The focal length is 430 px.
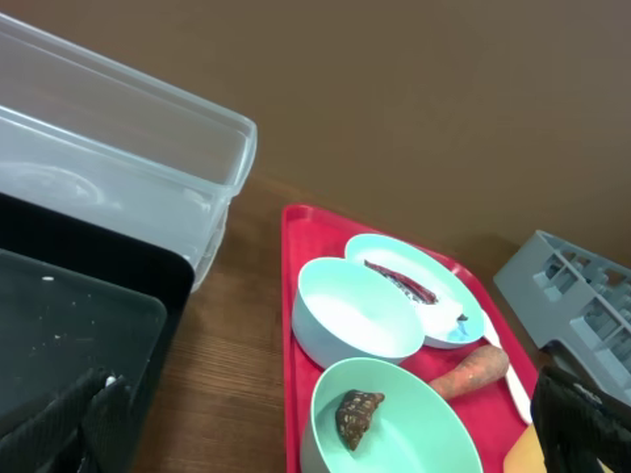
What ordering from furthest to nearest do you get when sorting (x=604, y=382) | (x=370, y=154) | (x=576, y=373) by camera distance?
(x=370, y=154)
(x=576, y=373)
(x=604, y=382)

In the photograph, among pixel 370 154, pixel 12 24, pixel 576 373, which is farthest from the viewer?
pixel 370 154

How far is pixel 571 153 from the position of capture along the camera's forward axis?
0.623 m

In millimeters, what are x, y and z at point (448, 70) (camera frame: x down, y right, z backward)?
(-218, 175, -552)

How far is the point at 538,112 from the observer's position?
587 millimetres

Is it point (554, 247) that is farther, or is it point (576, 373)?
point (554, 247)

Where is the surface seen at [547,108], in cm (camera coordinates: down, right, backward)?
(-18.0, 32.6, -58.5)

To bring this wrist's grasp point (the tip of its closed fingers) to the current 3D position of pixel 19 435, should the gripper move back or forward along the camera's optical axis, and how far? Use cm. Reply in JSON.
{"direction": "back", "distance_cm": 2.9}

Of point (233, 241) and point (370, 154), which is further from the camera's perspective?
point (370, 154)

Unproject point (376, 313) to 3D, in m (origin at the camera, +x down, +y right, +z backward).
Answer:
(0.074, 0.059, -0.407)

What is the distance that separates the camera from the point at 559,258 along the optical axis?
0.571m

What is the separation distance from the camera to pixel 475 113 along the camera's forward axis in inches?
22.99

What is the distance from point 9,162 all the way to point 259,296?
0.703 ft

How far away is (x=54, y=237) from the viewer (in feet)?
1.010

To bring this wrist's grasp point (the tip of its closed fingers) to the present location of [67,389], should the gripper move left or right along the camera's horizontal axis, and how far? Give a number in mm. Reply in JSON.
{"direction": "left", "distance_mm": 48}

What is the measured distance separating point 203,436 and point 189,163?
11.66 inches

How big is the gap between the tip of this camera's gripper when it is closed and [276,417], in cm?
22.1

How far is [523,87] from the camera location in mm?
568

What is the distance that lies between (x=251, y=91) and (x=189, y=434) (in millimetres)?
427

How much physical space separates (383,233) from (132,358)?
388mm

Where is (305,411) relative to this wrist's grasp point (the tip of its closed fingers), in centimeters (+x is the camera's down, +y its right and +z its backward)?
(9.1, -0.9, -20.9)

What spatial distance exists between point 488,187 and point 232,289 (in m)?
0.448

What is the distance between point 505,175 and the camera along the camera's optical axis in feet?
2.093

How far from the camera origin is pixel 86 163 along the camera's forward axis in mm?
293

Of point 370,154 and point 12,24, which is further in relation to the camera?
point 370,154

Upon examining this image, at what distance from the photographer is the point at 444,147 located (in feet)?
1.999

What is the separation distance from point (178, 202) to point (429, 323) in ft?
0.966
